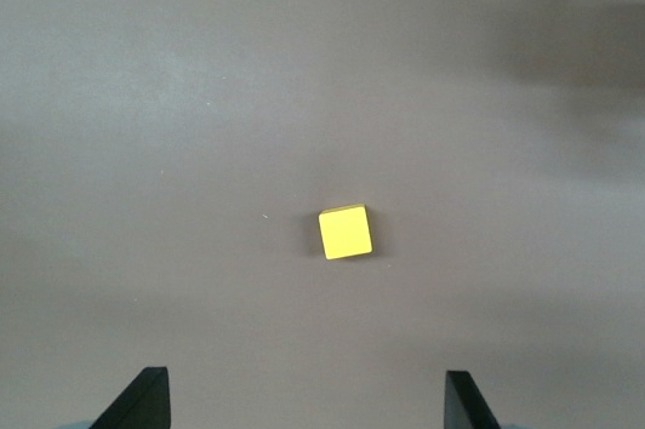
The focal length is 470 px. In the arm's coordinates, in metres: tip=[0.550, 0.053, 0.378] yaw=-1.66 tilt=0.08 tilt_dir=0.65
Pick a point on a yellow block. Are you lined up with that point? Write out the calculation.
Yellow block: at (346, 236)
Where the gripper would land: (345, 248)
Gap right in the image ≈ 0.001 m
Gap up in the image ≈ 0.012 m
Image right, in the arm's axes = (cos(yaw), sin(yaw)) = (cos(-1.66), sin(-1.66)) = (-0.089, -0.996)
Image up, in the arm's axes = (-sin(yaw), cos(yaw)) = (0.996, -0.089)
Move = gap right × image right + gap up × image up = 0.001 × (-0.089, -0.996) + 0.012 × (0.996, -0.089) = (0.012, -0.002) m
Goal = tip + move = (0.550, 0.053) + (0.012, -0.002) = (0.562, 0.051) m
Distance to move = √(0.012² + (-0.002)²) = 0.012 m
Lined up (within 0.02 m)? 0.012 < 0.02, so yes
